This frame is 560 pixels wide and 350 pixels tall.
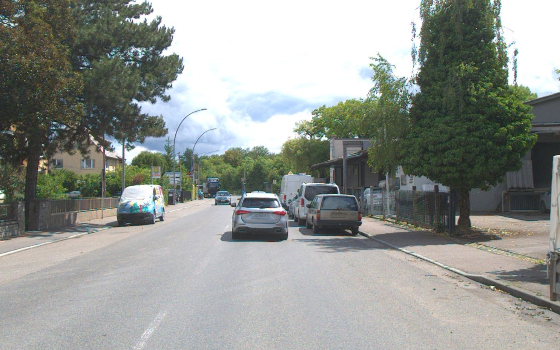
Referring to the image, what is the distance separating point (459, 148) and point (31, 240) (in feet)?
46.1

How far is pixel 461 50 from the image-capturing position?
2012 cm

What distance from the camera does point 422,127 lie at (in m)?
20.5

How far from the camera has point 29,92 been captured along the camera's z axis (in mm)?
21007

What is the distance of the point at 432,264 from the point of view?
13.3 metres

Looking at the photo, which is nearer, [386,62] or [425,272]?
[425,272]

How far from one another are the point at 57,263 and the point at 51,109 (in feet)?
27.1

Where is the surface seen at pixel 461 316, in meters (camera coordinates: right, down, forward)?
(2.27, 1.70, 7.65)

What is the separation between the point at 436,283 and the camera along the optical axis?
10.4 meters

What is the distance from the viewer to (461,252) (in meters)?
15.3

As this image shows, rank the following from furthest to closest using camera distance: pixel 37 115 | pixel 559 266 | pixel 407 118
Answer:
1. pixel 407 118
2. pixel 37 115
3. pixel 559 266

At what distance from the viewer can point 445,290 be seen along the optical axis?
31.8ft

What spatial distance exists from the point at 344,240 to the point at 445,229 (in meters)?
3.70

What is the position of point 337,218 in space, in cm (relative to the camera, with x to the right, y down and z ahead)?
(209, 152, 2210)

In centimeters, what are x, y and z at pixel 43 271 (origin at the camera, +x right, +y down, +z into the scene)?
(-467, 182, 1188)

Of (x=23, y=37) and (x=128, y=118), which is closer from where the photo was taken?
(x=23, y=37)

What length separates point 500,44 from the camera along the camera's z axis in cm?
2015

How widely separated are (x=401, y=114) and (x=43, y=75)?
11.7m

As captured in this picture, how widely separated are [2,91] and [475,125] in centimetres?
1523

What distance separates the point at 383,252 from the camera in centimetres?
1597

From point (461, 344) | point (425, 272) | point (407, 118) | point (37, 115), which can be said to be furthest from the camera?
point (407, 118)

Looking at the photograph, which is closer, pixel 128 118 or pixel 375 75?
pixel 375 75

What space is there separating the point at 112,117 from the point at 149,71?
8.65ft
